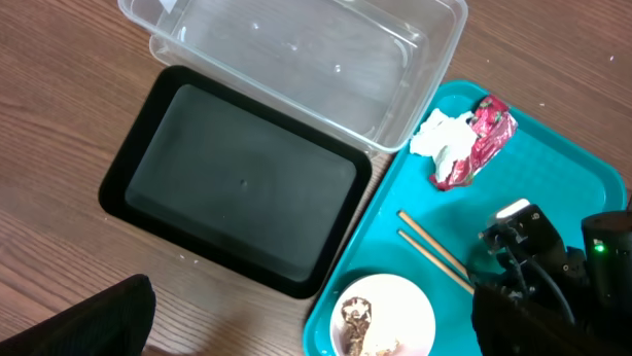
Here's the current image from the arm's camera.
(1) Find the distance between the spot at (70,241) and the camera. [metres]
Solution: It's roughly 0.393 metres from the lens.
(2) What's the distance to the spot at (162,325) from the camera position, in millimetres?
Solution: Approximately 398 millimetres.
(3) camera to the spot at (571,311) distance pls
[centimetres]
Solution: Somewhere near 27.9 centimetres.
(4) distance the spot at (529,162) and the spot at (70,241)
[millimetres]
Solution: Roughly 592 millimetres.
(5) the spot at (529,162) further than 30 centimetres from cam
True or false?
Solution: true
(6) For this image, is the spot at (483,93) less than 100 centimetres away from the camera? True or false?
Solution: true
